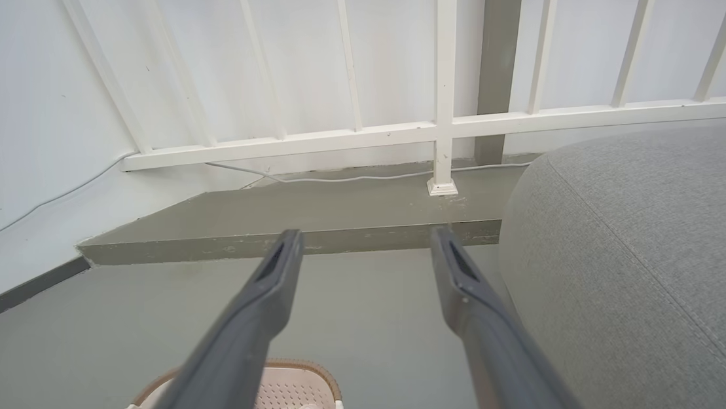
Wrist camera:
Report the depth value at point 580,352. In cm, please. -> About 31.8 cm.
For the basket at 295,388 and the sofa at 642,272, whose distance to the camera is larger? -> The basket sits farther back.
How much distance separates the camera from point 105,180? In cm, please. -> It's roughly 83.5 cm from the lens.
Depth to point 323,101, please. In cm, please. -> 98.3 cm or so.
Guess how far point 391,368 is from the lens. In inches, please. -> Somewhere near 21.2 in.
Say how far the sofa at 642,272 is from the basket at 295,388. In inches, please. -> 16.5 in
